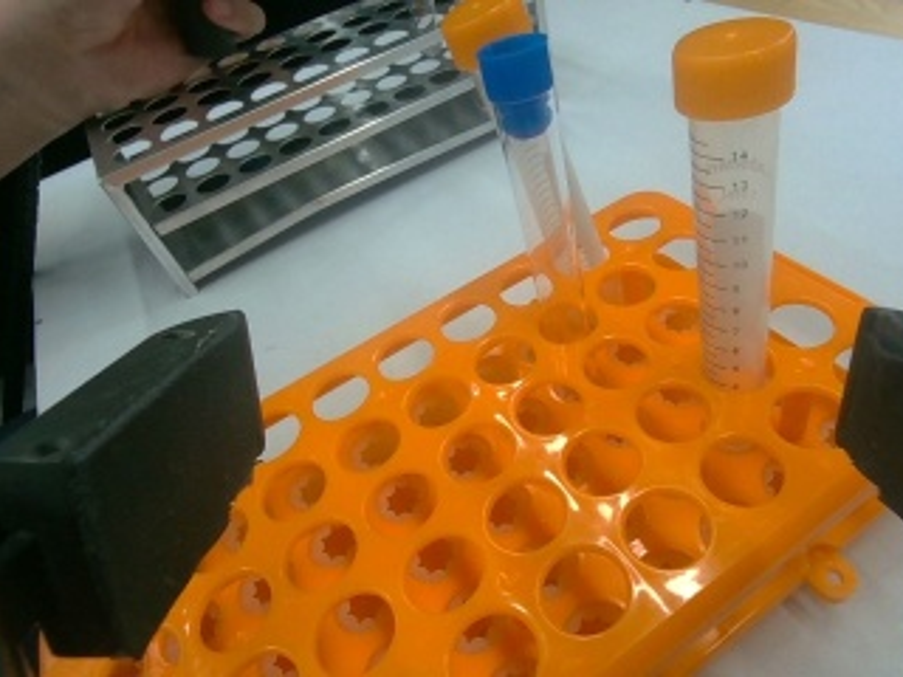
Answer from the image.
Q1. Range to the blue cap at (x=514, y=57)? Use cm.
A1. About 13.1 centimetres

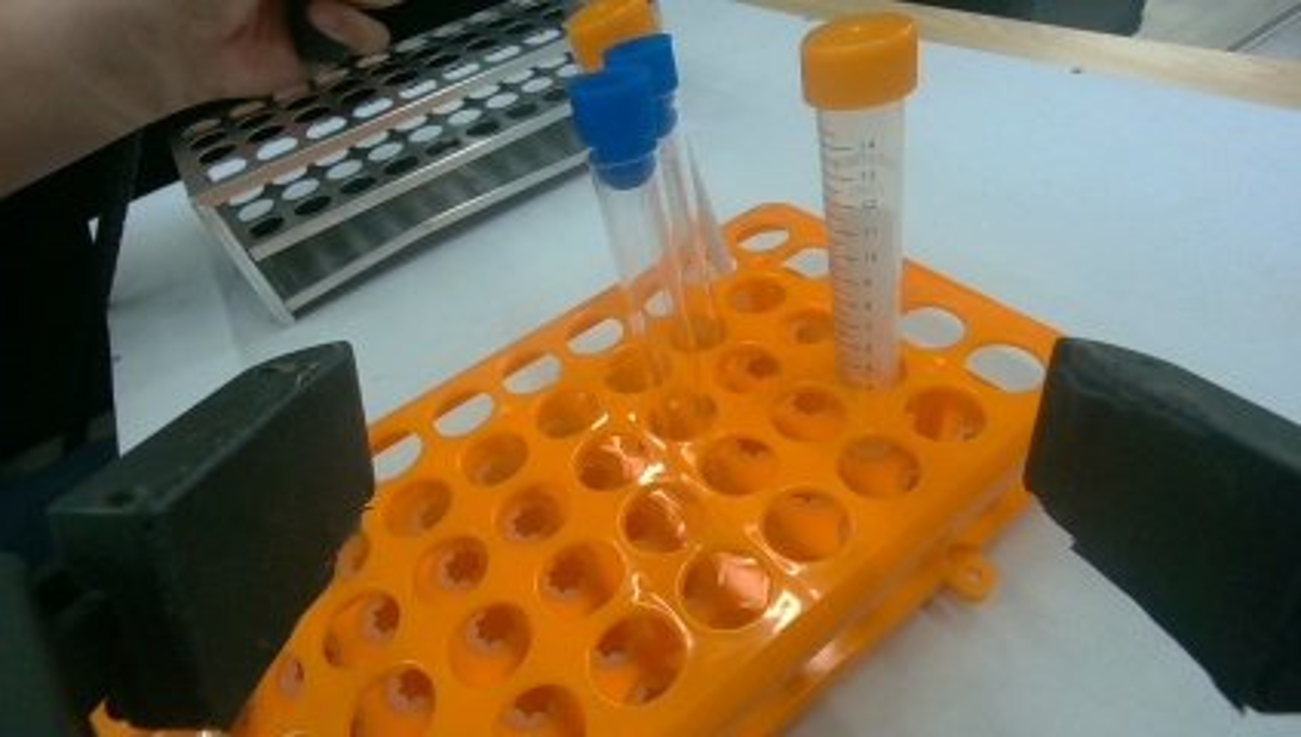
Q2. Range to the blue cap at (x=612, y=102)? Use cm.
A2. About 12.2 centimetres

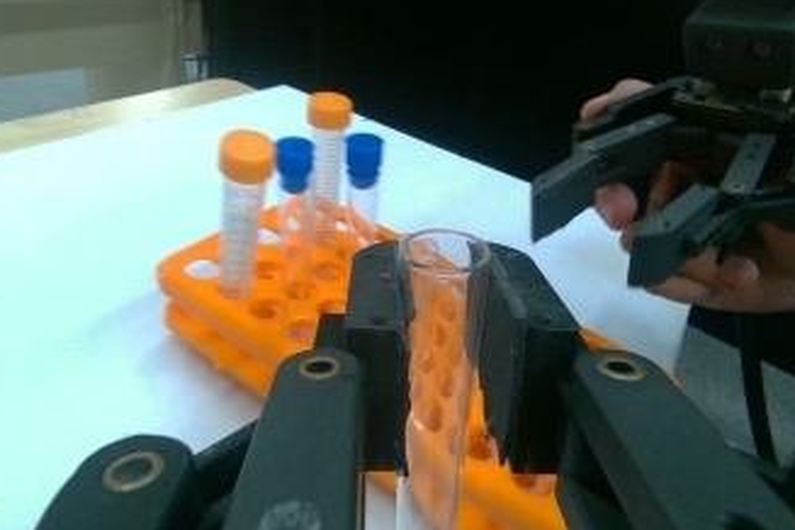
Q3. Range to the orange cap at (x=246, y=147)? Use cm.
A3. About 19.5 centimetres

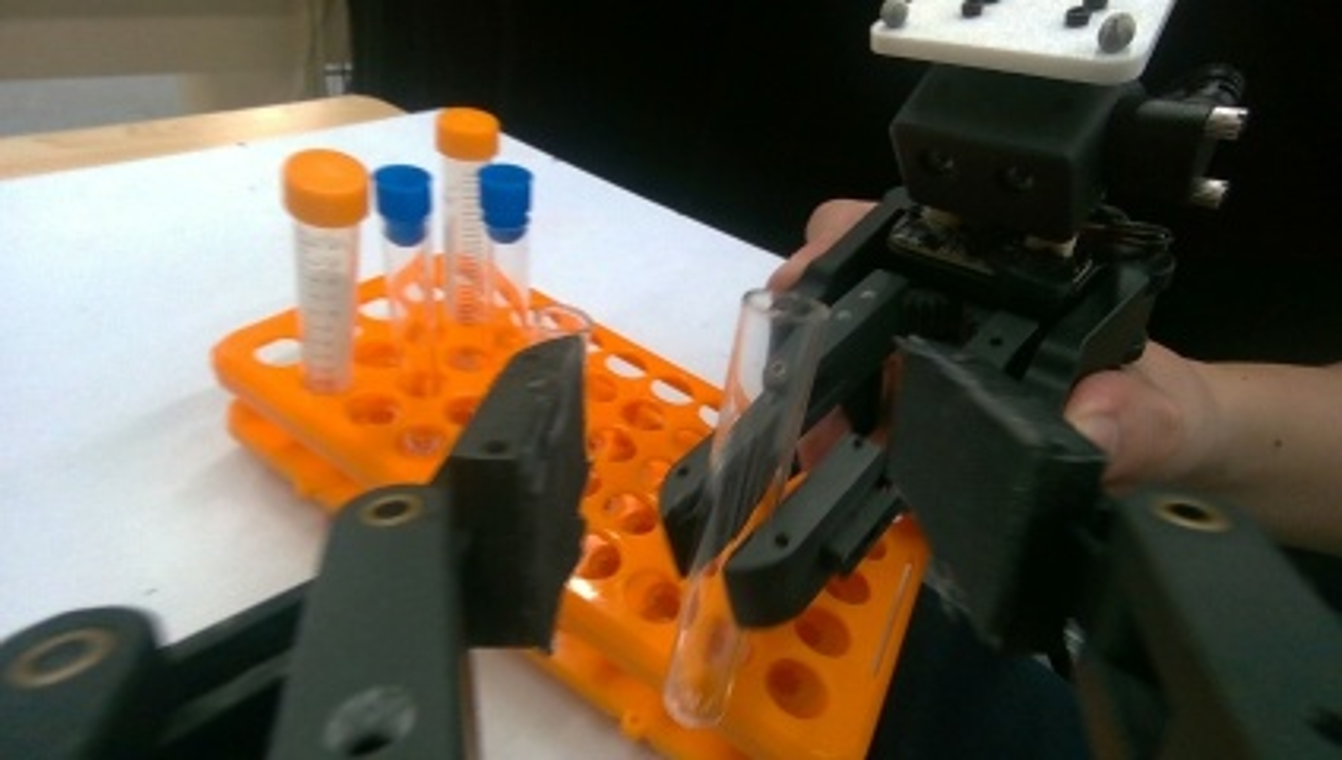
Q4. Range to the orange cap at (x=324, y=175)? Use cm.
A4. About 17.5 centimetres

